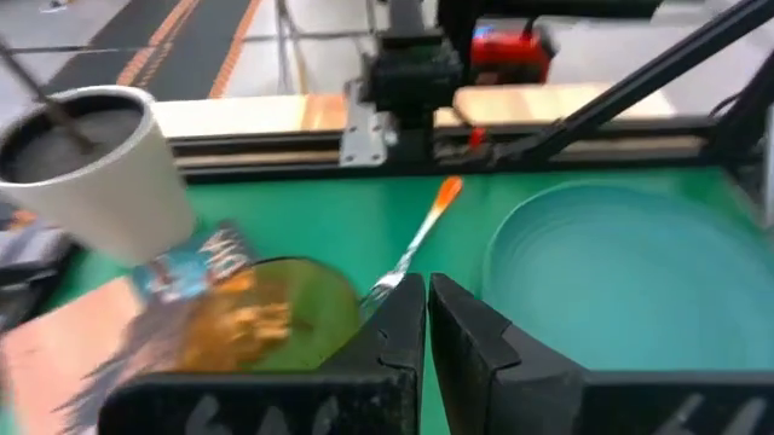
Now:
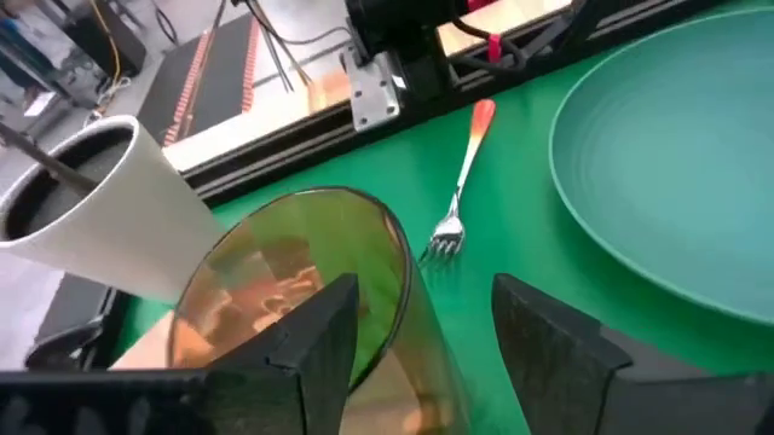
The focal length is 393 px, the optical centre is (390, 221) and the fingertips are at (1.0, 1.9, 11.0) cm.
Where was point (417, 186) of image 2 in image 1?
[378, 233]
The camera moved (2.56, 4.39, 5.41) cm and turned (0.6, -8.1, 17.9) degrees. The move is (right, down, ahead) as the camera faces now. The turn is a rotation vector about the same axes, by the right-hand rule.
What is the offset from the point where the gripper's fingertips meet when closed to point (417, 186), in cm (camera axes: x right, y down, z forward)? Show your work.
Same point in image 1: (378, 233)
Lens distortion: small
With the camera's turn undone = (378, 233) rotated by (-0.6, 8.1, -17.9) degrees = (438, 232)
Parallax in y = 232 - 186 = 46 px
Pixels from centre = 232 - 221 = 11 px
Depth = (focal length × move down - pixels from centre × move ahead) / parallax = (393 × 4.39 - 11 × 5.41) / 46 = (1725.27 - 59.51) / 46 = 1665.76 / 46 = 36.2 cm
Right of the camera = (x - centre x) × depth / focal length = (417 - 390) × 36.2 / 393 = 2.5 cm
Down from the camera = (y - centre y) × depth / focal length = (186 - 221) × 36.2 / 393 = -3.2 cm
Offset = (right, down, depth) - fingertips = (2.5, -3.2, 36.2) - (1.0, 1.9, 11.0) = (1.5, -5.1, 25.2) cm
Between the fingers? no
